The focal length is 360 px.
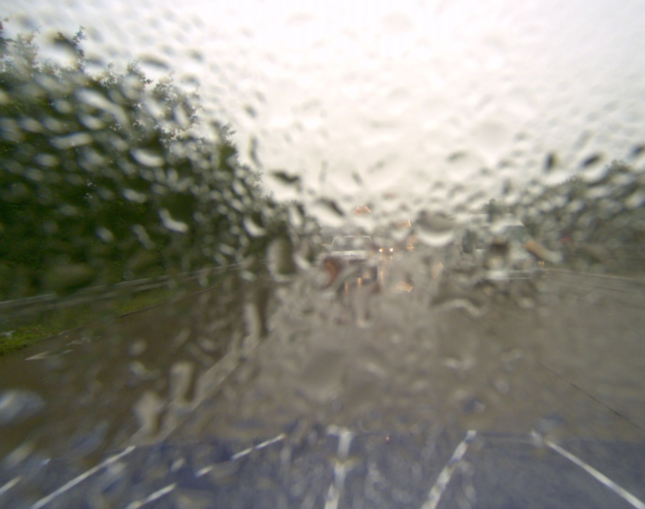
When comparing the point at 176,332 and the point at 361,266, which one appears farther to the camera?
the point at 361,266

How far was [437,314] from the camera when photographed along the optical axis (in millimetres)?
8248

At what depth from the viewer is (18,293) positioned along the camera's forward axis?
10998 millimetres

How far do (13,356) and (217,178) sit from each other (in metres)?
19.7

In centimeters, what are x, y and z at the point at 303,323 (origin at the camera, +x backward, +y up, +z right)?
(-776, -146, -38)

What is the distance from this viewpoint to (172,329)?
25.8 ft

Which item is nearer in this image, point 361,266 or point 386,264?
point 361,266

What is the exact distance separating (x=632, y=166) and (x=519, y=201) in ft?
94.4

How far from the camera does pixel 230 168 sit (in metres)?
24.0

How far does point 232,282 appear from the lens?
1659 centimetres

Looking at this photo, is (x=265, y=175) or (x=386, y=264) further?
(x=265, y=175)

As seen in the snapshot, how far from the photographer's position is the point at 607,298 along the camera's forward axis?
31.2 feet

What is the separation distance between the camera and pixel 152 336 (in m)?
7.30

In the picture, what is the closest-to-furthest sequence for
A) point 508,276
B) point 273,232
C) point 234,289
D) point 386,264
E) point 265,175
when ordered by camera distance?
point 508,276 < point 234,289 < point 386,264 < point 265,175 < point 273,232

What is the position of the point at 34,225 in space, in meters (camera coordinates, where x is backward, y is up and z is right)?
(-13.10, 0.99, -9.67)

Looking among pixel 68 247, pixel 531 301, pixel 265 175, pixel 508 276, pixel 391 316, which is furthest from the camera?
pixel 265 175

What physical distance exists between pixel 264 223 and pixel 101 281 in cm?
2670

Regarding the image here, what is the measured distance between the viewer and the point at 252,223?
33373 mm

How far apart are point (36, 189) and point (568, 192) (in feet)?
239

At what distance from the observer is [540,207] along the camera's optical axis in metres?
69.6

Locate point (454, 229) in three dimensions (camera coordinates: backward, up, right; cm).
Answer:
(-1302, 92, 488)

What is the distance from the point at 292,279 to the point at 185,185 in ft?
31.8

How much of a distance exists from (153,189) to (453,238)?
14.0 meters
